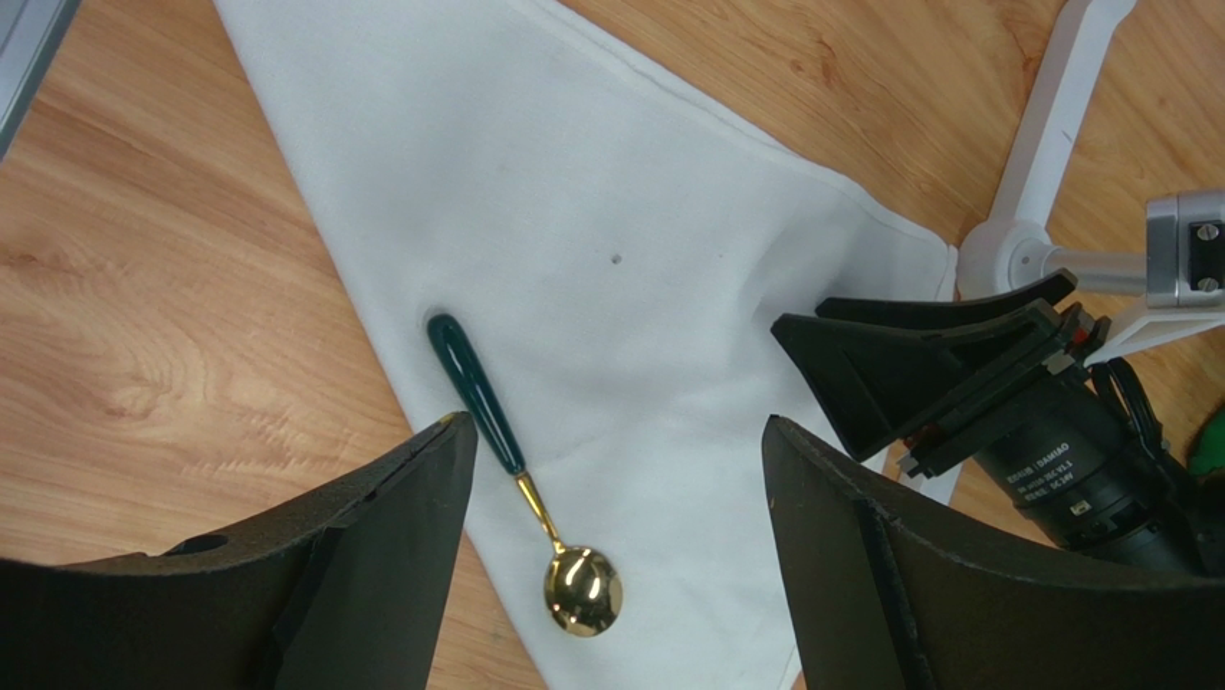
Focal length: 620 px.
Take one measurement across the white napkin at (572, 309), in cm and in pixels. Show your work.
True span ≈ 26.5 cm
Opposite edges: (397, 392), (848, 179)
Span in pixels = √((848 − 397)² + (392 − 179)²) = 499 px
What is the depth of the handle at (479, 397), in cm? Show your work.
True span ≈ 8.6 cm
Opposite edges: (435, 317), (521, 471)
Span in pixels = √((521 − 435)² + (471 − 317)²) = 176 px
Distance from the camera = focal length × true span / span in pixels = 620 × 8.6 / 176 = 30.3 cm
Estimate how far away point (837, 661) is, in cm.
9.8
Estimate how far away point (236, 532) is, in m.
0.08
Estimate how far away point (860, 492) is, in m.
0.10
